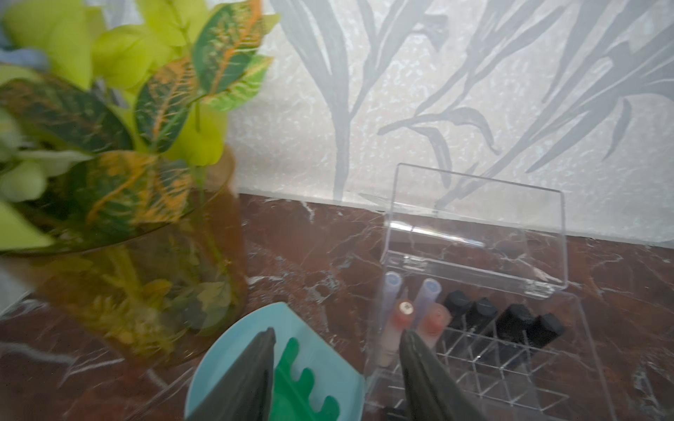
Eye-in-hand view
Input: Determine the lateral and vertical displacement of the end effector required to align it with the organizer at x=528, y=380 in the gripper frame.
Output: To center the organizer at x=528, y=380 on the tool axis, the gripper moves 0.207 meters right and 0.179 meters down.
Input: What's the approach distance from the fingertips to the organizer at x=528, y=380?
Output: Moving straight along its axis, the tool tip reaches the level of the organizer at x=528, y=380 after 0.085 meters.
